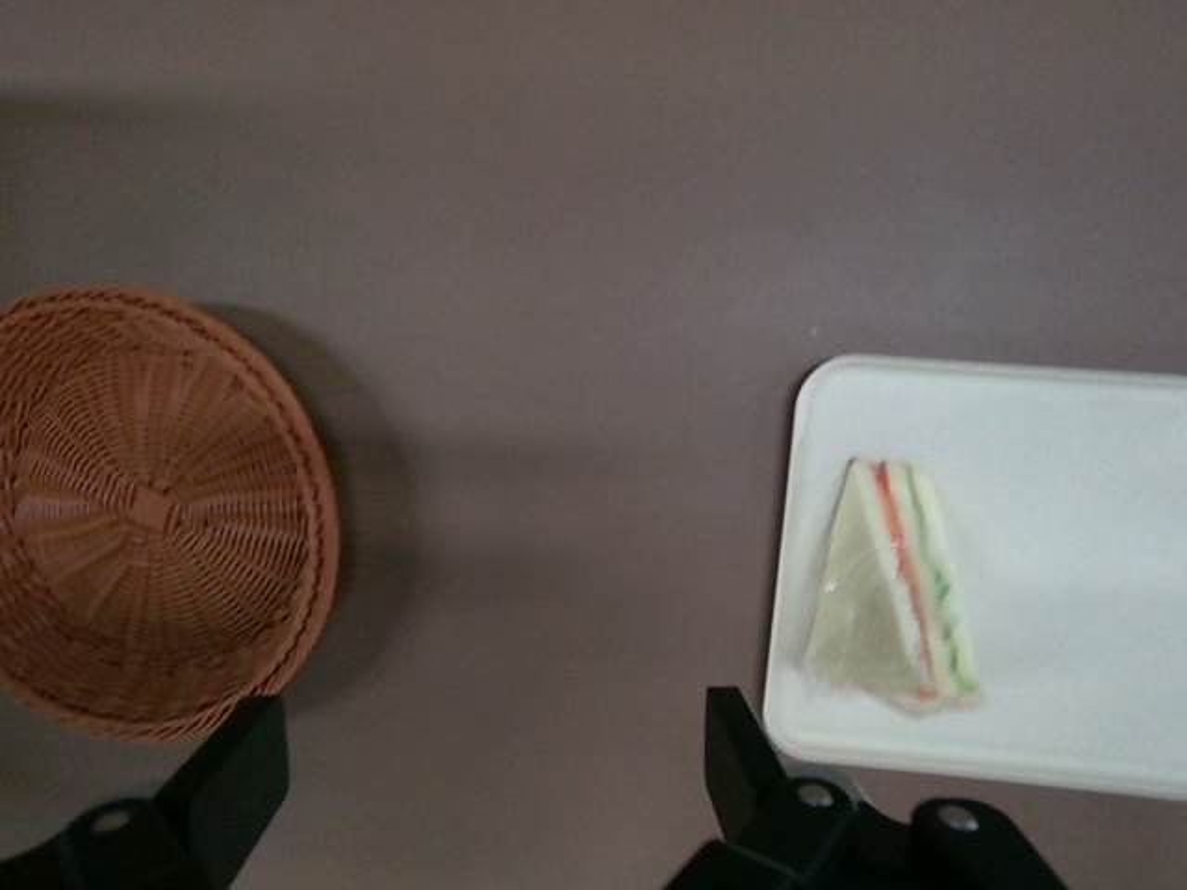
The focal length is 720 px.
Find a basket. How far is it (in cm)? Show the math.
Pixel: (171, 514)
Endpoints: (169, 295), (169, 737)
Size in pixels = 737 - 295 = 442 px
Real size: about 28.0 cm
Distance from the camera = focal length * real size / size in pixels = 720 * 28.0 / 442 = 45.6 cm
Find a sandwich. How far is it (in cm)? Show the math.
Pixel: (887, 635)
Endpoints: (886, 698), (932, 485)
Size in pixels = sqrt((932 - 886)^2 + (698 - 485)^2) = 218 px
Real size: about 14.2 cm
Distance from the camera = focal length * real size / size in pixels = 720 * 14.2 / 218 = 46.9 cm
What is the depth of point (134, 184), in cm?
47.3
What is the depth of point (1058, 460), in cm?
44.4
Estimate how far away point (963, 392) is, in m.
0.44
